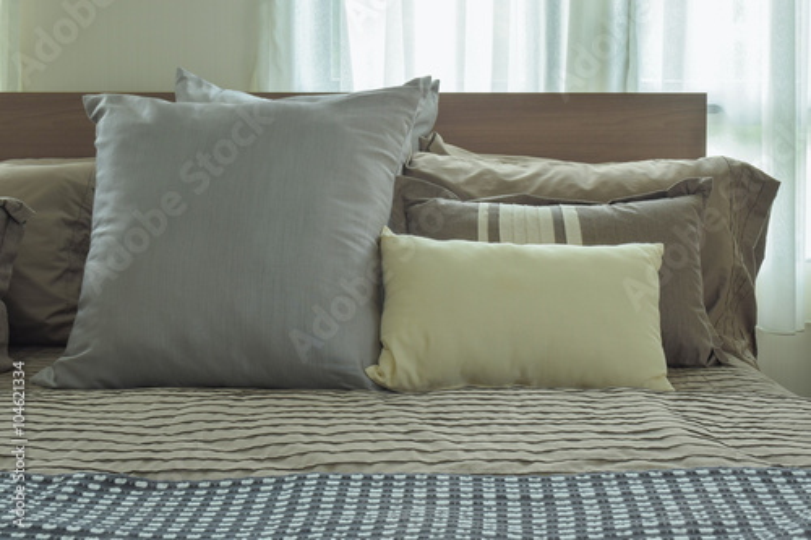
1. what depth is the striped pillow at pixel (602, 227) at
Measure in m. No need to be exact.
2.37 metres
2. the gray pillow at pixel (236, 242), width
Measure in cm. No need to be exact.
58 centimetres
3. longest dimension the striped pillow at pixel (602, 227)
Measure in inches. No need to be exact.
20 inches
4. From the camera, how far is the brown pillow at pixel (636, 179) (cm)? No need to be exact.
255 centimetres
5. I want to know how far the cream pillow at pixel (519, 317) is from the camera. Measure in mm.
2188 millimetres
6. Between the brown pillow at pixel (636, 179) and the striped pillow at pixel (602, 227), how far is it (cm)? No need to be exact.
21 centimetres
